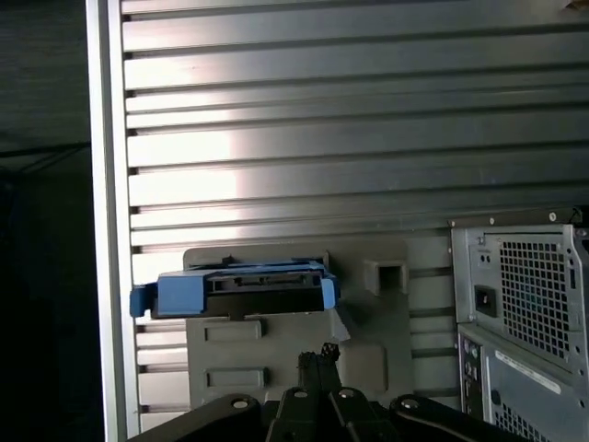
How far does the spot at pixel (x=481, y=198) lie from the point of view of this shot?
36.1 cm

Any idea how far the spot at pixel (x=521, y=29) is from the spot at pixel (x=213, y=416)?
44.6 cm

Please tell me whether the spot at pixel (x=257, y=146) or the spot at pixel (x=213, y=416) is farther from the camera.
the spot at pixel (x=257, y=146)

Tell me the distance between the camera and the spot at pixel (x=380, y=239).
35.8 cm

Distance of the spot at pixel (x=148, y=63) from the lens?
36.8 cm

Camera distance of the spot at pixel (x=365, y=209)?
36.2 cm

Distance of the spot at pixel (x=521, y=29) from the lens?
36.6 cm

Any idea how far the spot at pixel (x=365, y=209) is from the spot at pixel (x=148, y=63)?
26.6 cm

